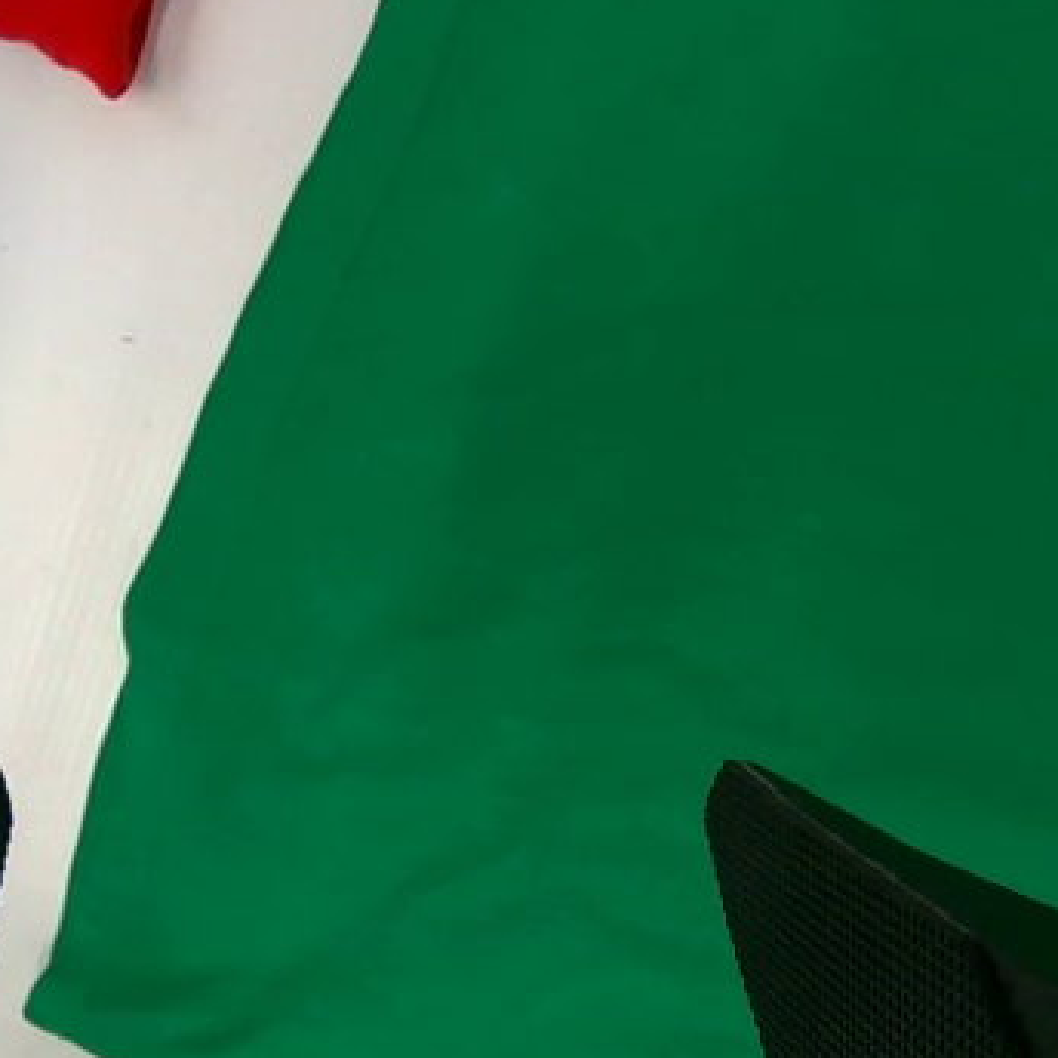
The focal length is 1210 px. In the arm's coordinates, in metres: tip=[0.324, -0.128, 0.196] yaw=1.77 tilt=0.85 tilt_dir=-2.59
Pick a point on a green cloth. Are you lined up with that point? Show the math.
Green cloth: at (798, 342)
Where the gripper would land, going straight down: (611, 667)
Offset right in the picture: about 0.044 m
Offset up in the picture: about 0.082 m
Picture right, in the arm's axes = (cos(yaw), sin(yaw)) = (cos(1.77), sin(1.77)) = (-0.198, 0.980)
Picture up, in the arm's axes = (-sin(yaw), cos(yaw)) = (-0.980, -0.198)
Move = offset right * picture right + offset up * picture up = 0.044 * (-0.198, 0.980) + 0.082 * (-0.980, -0.198) = (-0.089, 0.027) m
New position = tip + move = (0.324, -0.128) + (-0.089, 0.027) = (0.235, -0.101) m
Distance to move = sqrt((-0.089)^2 + 0.027^2) = 0.093 m
Lined up (within 0.02 m)? 0.093 >= 0.02, so no
